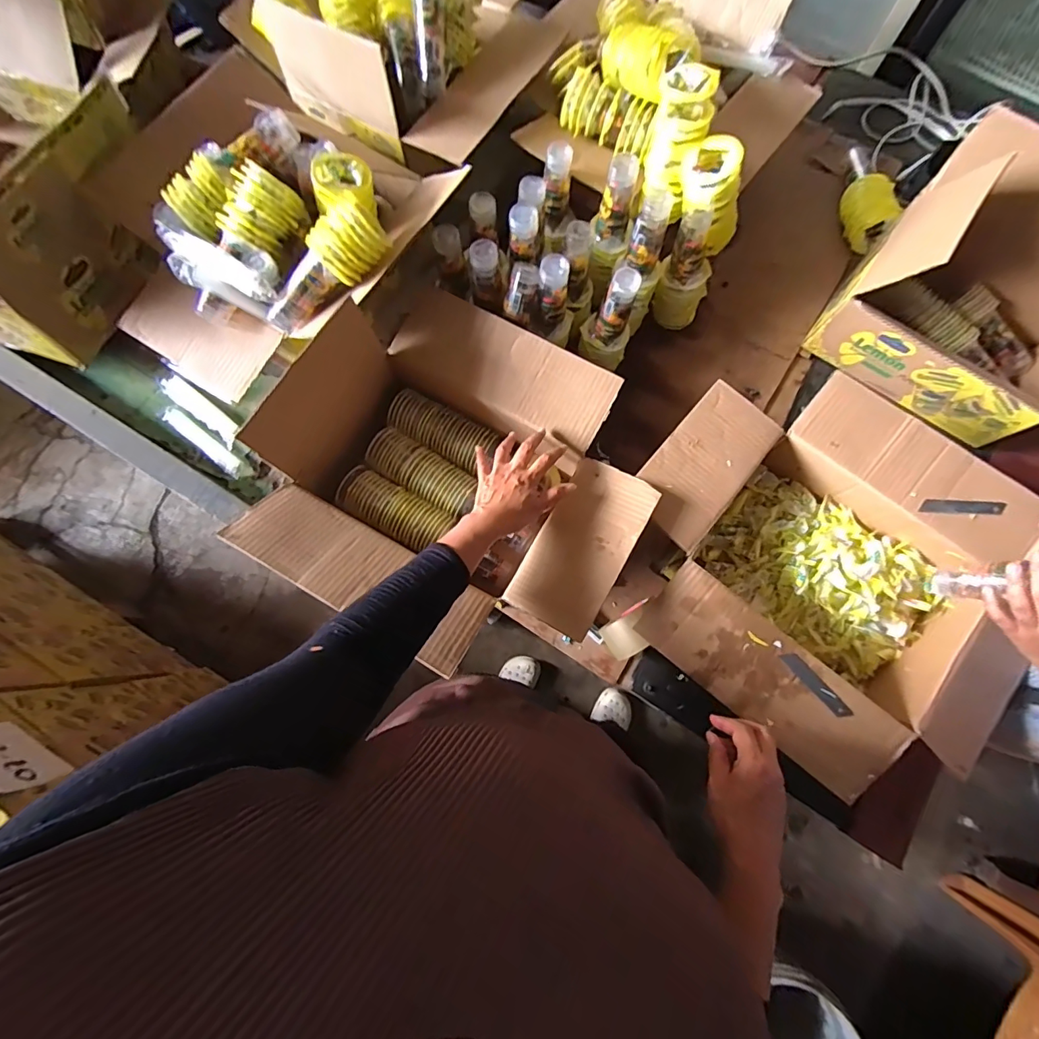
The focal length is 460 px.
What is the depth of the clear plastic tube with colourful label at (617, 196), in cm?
68.8
